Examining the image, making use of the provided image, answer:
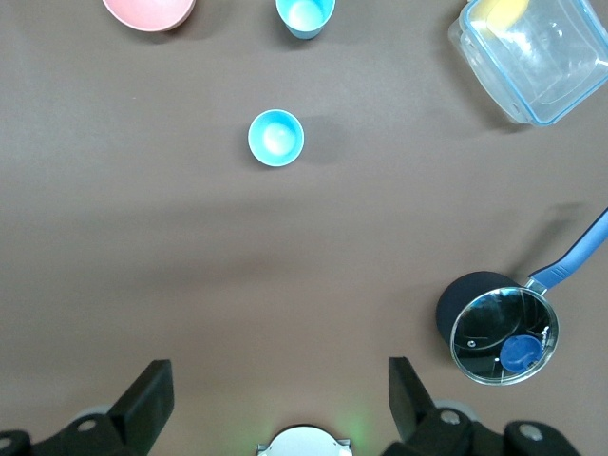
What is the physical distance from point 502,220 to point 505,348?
0.209 metres

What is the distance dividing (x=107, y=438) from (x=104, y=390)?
72.5 cm

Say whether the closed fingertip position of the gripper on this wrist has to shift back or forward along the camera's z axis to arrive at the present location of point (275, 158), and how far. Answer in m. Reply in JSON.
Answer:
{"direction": "forward", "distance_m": 0.413}

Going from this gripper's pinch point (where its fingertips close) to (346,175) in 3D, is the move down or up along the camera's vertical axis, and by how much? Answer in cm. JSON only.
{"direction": "up", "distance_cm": 14.8}

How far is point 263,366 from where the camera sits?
679 mm

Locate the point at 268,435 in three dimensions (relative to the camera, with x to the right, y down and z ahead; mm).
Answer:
(-75, 404, 715)

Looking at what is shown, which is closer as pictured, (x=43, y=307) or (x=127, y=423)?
(x=127, y=423)

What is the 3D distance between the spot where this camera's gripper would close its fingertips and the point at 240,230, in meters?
0.471

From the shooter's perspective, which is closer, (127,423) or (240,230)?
(127,423)

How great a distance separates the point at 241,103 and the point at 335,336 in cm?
43.2

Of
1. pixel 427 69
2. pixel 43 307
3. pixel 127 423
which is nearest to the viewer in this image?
pixel 127 423

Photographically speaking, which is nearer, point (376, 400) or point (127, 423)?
point (127, 423)

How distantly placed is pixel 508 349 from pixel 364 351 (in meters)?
0.240

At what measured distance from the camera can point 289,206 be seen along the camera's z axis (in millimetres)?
612

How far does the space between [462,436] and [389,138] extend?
0.537 meters

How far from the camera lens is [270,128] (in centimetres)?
56.6

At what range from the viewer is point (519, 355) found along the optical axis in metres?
0.536

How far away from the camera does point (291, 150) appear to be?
0.575 metres

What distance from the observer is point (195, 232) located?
622 mm

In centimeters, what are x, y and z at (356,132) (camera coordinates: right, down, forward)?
(8.0, -15.4, 58.5)

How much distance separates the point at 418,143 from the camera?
587mm

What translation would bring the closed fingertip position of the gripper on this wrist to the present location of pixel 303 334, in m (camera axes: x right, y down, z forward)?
(0.006, 0.131, 0.501)

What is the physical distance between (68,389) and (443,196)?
2.531 feet

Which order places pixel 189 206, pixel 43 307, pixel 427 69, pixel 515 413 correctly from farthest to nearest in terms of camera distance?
pixel 515 413
pixel 43 307
pixel 189 206
pixel 427 69

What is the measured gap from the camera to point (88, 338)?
0.667 meters

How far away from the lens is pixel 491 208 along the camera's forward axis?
61.0 cm

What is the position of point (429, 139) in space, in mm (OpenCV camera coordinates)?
(197, -144, 585)
